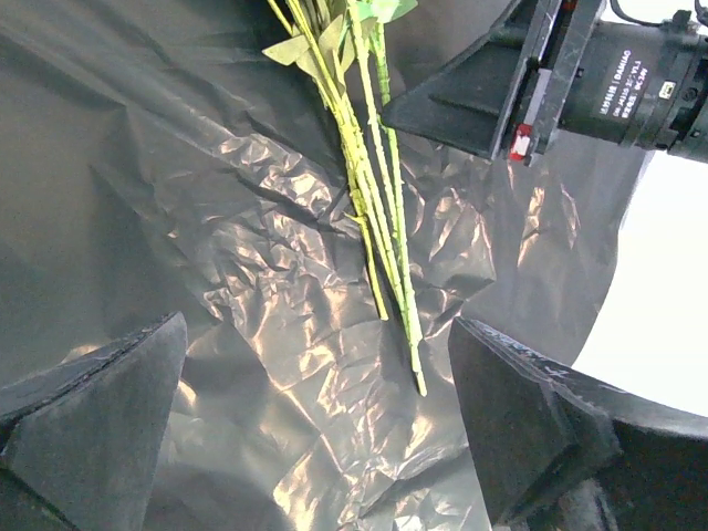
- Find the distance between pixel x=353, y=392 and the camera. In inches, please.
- Its depth is about 13.7 in.
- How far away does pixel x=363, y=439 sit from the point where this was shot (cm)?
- The camera is 35.6 cm from pixel x=363, y=439.
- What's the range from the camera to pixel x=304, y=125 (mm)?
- Estimated at 313 mm.
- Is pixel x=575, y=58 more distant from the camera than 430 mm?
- no
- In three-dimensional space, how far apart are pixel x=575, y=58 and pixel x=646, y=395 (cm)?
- Around 47.8 cm, point to point.
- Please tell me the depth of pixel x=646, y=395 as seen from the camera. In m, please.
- About 0.564 m from the camera.
